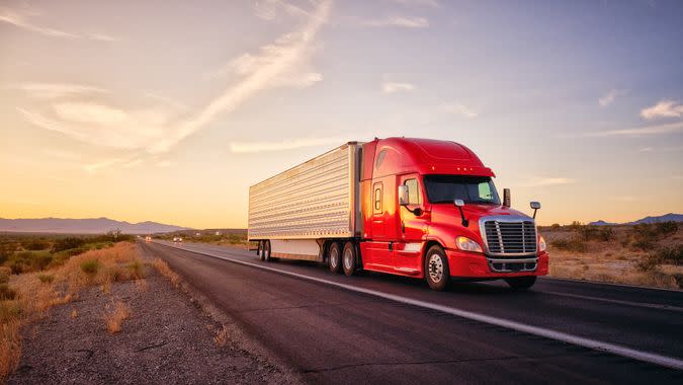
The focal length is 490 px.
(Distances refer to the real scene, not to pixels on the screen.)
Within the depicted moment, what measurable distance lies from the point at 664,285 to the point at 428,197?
7.01 meters

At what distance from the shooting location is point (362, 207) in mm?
14680

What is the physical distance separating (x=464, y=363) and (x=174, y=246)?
5857cm

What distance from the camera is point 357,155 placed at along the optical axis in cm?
1523

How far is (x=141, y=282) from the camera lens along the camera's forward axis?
47.5ft

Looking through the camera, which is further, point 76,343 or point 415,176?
point 415,176

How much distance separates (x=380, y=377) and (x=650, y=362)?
8.85 feet

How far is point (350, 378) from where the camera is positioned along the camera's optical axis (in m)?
4.52

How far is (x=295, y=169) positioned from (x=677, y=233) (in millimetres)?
36435

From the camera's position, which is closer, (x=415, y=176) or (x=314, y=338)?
(x=314, y=338)

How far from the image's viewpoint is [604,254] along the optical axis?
32.6m

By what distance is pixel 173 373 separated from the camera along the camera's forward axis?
16.6 feet

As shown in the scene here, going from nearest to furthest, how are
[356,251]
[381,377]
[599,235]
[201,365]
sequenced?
[381,377] < [201,365] < [356,251] < [599,235]

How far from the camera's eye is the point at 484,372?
180 inches

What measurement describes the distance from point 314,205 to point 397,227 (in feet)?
19.8

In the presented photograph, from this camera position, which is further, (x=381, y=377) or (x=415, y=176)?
(x=415, y=176)

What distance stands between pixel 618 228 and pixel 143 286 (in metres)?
62.1

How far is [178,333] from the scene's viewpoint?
7090 millimetres

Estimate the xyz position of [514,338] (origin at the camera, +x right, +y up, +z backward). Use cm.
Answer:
(210, -177, -591)

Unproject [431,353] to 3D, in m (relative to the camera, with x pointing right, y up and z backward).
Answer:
(0.98, -1.75, -5.32)

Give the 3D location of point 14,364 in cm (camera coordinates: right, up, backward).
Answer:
(-382, -201, -570)

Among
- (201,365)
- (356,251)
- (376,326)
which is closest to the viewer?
(201,365)

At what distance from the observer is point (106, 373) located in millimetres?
5230
